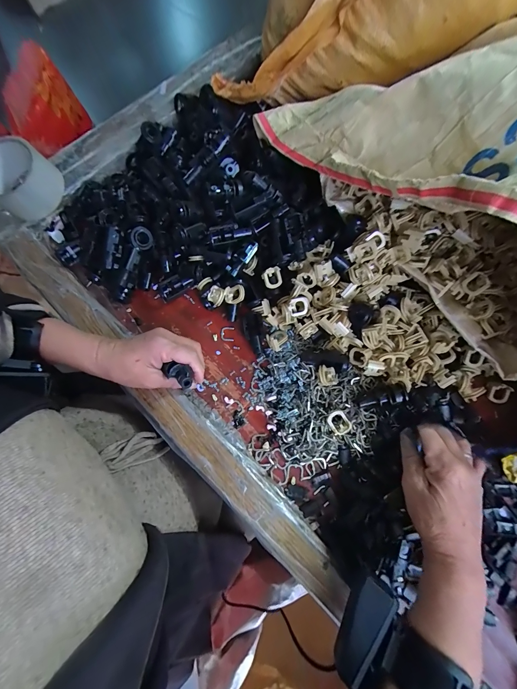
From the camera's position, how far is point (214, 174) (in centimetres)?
37.7

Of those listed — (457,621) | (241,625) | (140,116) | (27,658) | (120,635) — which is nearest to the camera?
(27,658)

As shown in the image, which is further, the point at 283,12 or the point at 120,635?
the point at 283,12

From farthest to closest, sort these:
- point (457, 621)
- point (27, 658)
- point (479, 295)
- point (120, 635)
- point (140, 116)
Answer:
point (140, 116)
point (479, 295)
point (457, 621)
point (120, 635)
point (27, 658)

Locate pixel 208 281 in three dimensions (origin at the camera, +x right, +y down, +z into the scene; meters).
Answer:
(-0.066, -0.082, 0.380)

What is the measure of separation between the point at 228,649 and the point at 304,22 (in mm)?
945

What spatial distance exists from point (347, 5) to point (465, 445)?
499mm

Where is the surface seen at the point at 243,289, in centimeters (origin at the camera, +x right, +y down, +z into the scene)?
(-1.9, -6.9, 35.9)

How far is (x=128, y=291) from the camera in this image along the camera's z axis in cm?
37.6

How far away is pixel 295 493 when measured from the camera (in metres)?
0.324

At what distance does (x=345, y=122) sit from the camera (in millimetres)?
316

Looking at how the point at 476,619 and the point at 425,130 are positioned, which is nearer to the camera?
the point at 476,619

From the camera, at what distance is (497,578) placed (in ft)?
0.988

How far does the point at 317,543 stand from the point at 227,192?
1.359 ft

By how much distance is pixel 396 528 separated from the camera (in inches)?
11.62

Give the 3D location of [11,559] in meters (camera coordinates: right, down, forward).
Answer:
(-0.121, 0.106, 0.142)

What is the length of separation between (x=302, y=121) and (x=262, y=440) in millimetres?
387

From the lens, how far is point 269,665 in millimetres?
807

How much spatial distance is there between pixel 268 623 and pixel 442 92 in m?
1.271

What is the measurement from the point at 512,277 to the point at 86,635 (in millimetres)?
456

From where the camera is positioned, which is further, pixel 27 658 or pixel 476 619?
pixel 476 619

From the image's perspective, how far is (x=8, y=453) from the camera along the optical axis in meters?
0.167

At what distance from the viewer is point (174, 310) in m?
0.388
